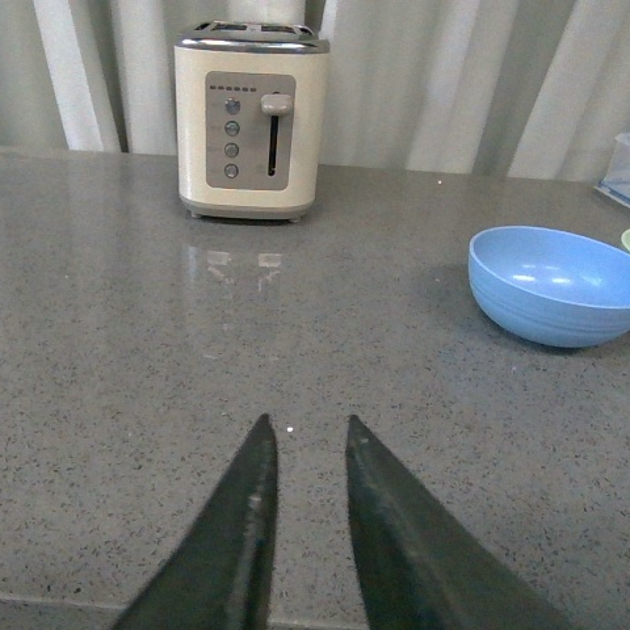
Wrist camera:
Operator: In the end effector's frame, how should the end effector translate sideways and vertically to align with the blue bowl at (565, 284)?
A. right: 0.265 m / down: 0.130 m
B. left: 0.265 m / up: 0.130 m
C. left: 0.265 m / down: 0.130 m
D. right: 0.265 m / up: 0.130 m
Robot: A
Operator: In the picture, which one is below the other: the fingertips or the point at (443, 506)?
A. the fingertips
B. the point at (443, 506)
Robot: B
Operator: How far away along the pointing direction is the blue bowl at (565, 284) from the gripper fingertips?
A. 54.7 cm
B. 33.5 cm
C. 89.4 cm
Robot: B
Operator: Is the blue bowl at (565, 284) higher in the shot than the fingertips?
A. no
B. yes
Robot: B
